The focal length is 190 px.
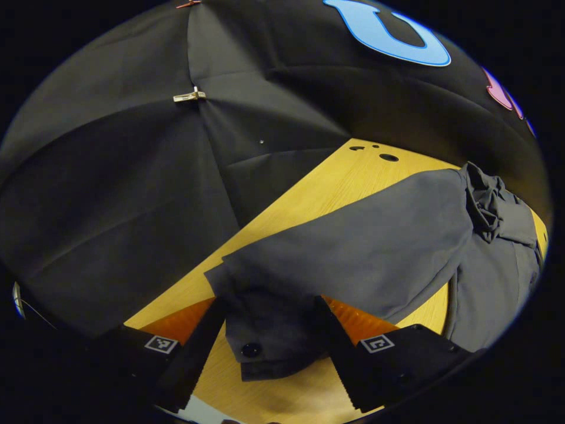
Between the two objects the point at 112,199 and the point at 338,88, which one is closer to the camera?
the point at 112,199

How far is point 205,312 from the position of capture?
110 millimetres

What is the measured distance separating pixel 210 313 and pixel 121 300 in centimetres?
58.5

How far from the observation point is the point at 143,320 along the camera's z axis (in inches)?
5.00

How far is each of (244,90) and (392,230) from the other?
0.581 meters

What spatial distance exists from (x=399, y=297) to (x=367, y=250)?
7.3 centimetres

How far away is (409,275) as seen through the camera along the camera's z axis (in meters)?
0.157

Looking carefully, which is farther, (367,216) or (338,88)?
(338,88)

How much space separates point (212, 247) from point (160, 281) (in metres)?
0.232

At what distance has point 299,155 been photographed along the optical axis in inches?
23.73

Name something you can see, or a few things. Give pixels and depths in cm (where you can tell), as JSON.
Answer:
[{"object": "collar", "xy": [484, 197]}, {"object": "black cloth wall", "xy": [128, 176], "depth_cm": 35.6}]

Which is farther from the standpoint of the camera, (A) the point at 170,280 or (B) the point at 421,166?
(A) the point at 170,280

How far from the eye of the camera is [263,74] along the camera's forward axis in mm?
457

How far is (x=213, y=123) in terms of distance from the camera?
1.587 ft

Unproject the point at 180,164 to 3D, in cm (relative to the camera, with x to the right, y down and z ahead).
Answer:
(-28.3, -15.6, 45.7)

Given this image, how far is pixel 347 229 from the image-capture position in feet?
0.735

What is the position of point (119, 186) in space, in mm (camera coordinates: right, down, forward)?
(-412, -80, 344)

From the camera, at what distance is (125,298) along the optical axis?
38.6 cm
